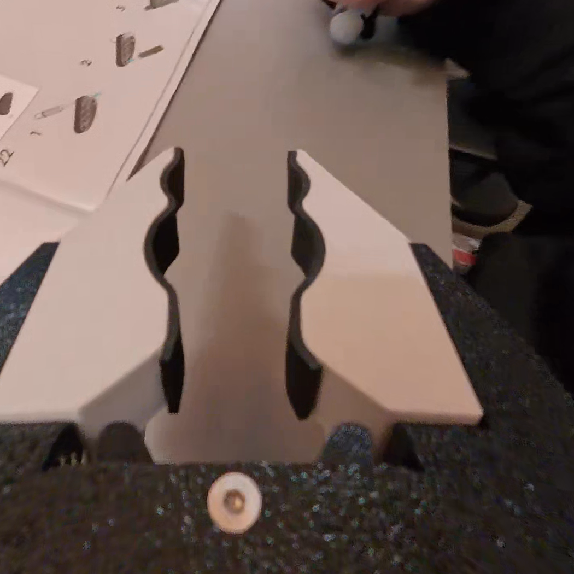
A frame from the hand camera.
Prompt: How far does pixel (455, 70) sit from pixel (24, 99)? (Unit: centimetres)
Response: ~34.2 cm

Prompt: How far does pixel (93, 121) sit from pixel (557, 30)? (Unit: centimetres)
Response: ~27.3 cm

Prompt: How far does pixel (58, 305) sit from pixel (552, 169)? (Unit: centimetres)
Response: ~32.9 cm

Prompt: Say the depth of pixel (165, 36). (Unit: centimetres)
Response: ~24.3 cm

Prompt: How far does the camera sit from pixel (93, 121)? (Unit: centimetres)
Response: ~21.7 cm

